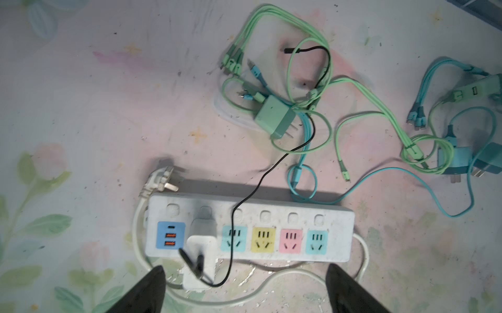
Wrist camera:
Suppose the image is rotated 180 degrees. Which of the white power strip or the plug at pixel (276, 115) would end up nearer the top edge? the white power strip
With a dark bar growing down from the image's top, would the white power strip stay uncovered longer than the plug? yes
